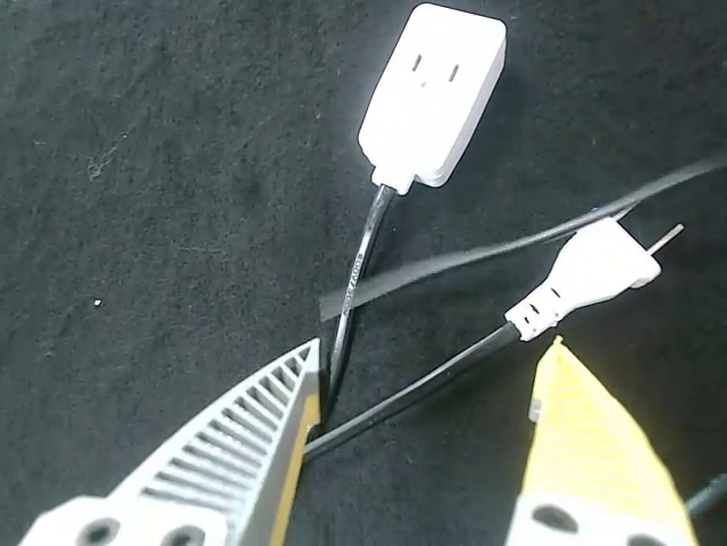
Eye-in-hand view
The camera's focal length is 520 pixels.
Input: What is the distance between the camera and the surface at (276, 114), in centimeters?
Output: around 18.3 cm
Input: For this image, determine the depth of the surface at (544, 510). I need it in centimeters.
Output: around 7.4 cm
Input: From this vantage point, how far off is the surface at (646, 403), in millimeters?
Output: around 142 mm
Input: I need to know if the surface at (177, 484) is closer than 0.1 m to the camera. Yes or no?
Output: yes
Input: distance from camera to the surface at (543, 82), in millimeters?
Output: around 164 mm
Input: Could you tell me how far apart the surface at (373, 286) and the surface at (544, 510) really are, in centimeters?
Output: around 9.7 cm
